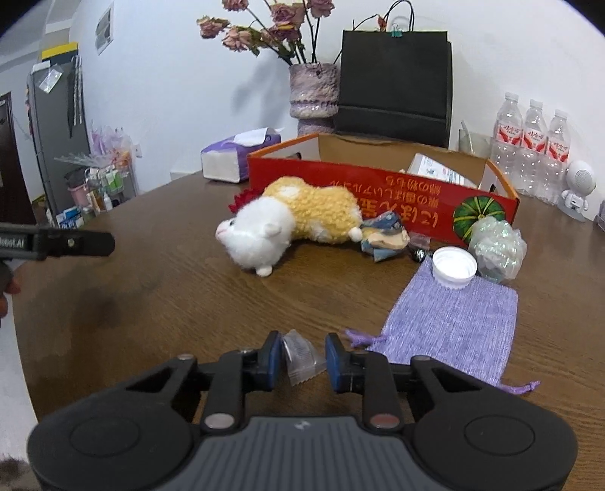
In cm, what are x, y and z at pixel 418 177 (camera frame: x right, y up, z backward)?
(11.6, 9.6, -25.7)

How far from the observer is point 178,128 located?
1081 mm

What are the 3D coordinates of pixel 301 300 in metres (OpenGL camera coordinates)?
(-0.002, -0.022, -0.217)

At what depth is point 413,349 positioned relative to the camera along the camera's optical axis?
0.533 feet

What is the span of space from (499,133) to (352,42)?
0.38 meters

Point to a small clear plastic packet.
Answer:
(301, 355)

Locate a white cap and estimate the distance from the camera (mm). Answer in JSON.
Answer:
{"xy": [453, 266], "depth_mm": 214}

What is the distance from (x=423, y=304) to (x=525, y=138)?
538 mm

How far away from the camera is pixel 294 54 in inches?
21.22

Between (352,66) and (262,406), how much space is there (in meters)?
0.66

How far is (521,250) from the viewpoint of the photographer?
19.1 cm

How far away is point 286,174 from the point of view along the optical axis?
0.33 meters

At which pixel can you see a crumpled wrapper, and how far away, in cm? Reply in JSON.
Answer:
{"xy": [385, 236], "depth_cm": 25.0}

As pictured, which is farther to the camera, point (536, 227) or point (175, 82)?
point (175, 82)

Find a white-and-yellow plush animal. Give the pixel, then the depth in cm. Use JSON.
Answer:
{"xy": [287, 227], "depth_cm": 24.4}

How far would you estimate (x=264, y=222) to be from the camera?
0.757 ft

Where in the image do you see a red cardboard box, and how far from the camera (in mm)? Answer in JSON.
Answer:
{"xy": [377, 189], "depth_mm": 286}

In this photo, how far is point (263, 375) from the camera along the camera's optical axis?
0.09 m

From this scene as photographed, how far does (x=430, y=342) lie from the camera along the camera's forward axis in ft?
0.55

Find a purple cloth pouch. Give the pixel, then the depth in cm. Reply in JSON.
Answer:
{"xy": [449, 325], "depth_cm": 17.9}

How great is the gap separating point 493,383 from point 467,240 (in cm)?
18.6

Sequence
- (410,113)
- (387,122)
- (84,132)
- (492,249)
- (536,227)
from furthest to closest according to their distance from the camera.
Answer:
(84,132)
(387,122)
(410,113)
(536,227)
(492,249)

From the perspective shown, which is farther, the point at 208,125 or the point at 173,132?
the point at 173,132
